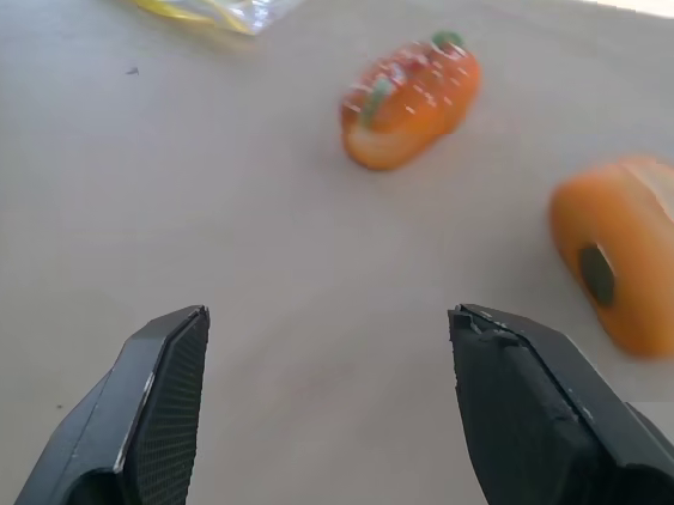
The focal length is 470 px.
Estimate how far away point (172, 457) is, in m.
0.07
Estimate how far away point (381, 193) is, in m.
0.21
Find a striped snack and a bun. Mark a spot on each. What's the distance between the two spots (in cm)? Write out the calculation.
Striped snack: pixel (407, 97), depth ≈ 19.6 cm
Bun: pixel (614, 251), depth ≈ 15.4 cm
Difference in the image plane ≈ 8.9 cm
Depth difference = 19.6 - 15.4 = 4.2 cm
Total distance = √(difference in the image plane² + depth difference²) = √(8.9² + 4.2²) = 9.8 cm
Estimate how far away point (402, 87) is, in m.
0.20
